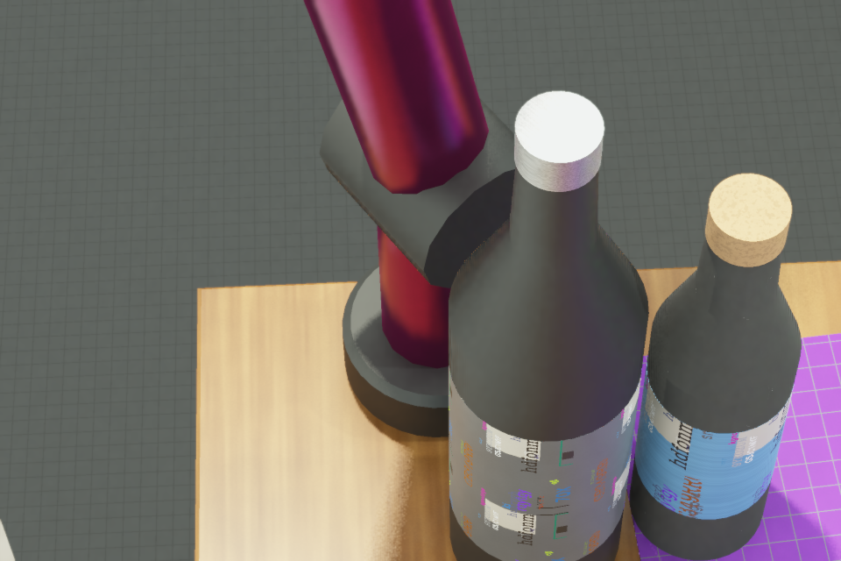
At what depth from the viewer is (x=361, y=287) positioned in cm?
108.3

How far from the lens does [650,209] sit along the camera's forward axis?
229.1cm

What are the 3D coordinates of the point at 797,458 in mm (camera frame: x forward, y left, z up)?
(1071, -170, -80)

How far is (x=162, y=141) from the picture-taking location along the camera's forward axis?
7.683 feet

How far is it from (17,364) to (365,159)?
130.5 centimetres

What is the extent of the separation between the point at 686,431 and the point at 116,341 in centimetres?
132.3

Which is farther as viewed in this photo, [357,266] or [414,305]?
[357,266]

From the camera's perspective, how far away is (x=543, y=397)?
87.9 cm

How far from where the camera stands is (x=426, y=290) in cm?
100.7

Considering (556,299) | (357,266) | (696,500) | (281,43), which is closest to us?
(556,299)

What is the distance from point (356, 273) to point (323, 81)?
0.767 ft

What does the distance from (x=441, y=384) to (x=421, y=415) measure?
17 millimetres

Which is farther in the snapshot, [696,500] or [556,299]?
[696,500]

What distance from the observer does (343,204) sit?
229.8cm

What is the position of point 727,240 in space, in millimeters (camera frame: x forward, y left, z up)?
(862, -112, 14)

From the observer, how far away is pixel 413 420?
1065 millimetres

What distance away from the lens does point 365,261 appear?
2.262 m
